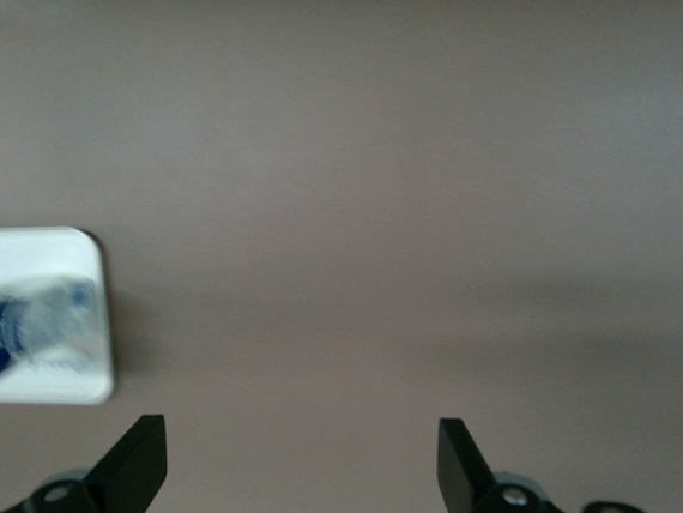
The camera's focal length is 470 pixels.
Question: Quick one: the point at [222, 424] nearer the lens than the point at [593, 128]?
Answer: No

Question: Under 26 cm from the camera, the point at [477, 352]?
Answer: No

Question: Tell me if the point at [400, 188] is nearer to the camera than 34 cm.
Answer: No

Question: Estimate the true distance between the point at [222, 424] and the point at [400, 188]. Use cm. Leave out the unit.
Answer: 36.0

